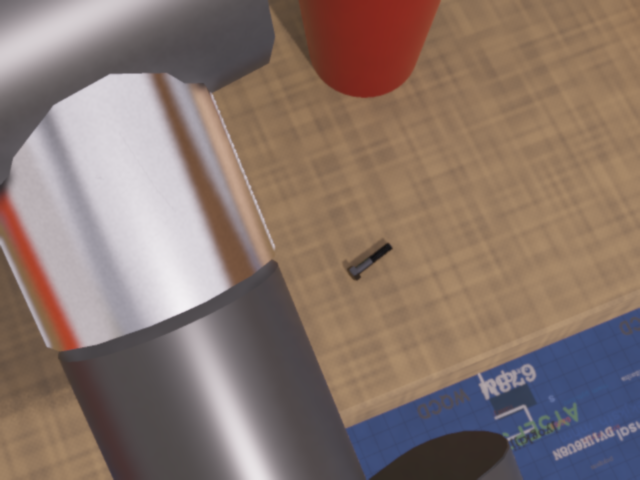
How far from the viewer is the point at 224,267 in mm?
229

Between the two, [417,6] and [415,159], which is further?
[415,159]

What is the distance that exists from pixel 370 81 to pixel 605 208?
0.396 feet

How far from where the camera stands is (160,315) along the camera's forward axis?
0.734 ft

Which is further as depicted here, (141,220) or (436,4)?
(436,4)

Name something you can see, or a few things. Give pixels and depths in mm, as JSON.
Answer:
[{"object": "bolt", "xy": [368, 262], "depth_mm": 495}]

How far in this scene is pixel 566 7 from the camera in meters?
0.551

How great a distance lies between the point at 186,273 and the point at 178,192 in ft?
0.053

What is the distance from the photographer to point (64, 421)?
47.2 cm

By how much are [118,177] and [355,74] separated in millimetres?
299

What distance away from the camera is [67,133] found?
21.6 centimetres

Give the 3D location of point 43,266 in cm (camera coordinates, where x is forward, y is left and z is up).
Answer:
(22.7, 5.5, -0.5)

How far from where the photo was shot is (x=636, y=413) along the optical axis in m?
1.244

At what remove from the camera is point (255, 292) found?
0.771 ft

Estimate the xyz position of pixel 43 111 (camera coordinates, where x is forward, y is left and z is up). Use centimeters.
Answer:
(21.5, 5.3, 2.4)

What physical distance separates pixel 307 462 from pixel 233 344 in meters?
0.031

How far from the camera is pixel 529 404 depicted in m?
1.247

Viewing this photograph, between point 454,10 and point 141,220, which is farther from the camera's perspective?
point 454,10
